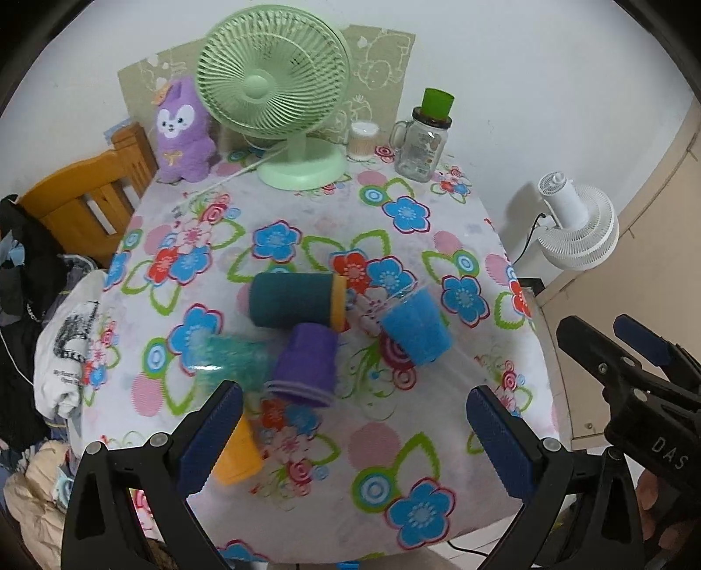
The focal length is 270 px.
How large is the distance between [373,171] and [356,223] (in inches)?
6.23

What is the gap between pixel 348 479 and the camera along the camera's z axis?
25.1 centimetres

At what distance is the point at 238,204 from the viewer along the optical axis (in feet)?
1.357

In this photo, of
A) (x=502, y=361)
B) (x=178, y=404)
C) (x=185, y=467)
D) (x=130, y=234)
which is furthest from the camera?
(x=130, y=234)

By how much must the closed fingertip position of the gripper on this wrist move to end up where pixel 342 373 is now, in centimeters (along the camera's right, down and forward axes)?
(-1.1, 4.4, 17.6)

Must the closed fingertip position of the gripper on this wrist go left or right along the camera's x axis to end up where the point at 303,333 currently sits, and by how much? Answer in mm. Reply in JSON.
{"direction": "left", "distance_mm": 49}

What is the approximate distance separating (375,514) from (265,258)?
359 mm

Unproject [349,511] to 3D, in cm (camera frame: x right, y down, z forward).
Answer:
(-0.4, 22.5, 23.3)

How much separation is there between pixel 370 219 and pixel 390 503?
0.403 metres

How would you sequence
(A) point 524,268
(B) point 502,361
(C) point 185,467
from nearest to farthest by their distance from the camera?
1. (C) point 185,467
2. (B) point 502,361
3. (A) point 524,268

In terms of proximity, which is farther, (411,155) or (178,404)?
(411,155)

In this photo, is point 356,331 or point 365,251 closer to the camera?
point 356,331

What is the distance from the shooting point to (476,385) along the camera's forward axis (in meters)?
0.312

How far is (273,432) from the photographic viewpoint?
0.267m

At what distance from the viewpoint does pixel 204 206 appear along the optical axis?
40.8cm

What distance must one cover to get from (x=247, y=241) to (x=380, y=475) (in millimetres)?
366

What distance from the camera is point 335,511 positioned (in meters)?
0.232

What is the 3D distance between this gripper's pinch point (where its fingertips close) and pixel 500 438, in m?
0.076

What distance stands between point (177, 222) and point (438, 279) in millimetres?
447

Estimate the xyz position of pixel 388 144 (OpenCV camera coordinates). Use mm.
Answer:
(82, -372, 539)

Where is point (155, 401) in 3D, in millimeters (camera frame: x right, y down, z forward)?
(-251, 122, 259)

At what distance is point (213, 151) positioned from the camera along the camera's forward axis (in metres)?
0.416

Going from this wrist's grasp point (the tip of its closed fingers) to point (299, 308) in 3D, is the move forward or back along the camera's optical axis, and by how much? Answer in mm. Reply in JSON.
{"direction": "forward", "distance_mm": 151}

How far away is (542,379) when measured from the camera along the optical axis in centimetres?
32.3

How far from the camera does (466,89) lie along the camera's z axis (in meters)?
0.404

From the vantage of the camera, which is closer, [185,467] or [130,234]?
[185,467]

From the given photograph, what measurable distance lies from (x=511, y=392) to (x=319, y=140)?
0.575 m
